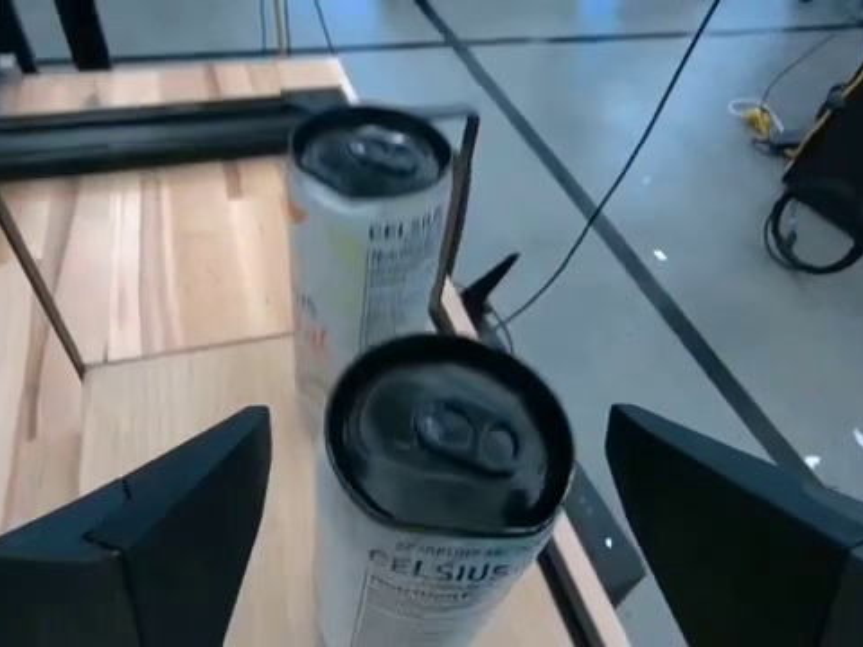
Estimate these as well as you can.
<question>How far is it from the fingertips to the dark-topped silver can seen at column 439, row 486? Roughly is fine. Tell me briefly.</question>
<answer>Estimated at 1 centimeter.</answer>
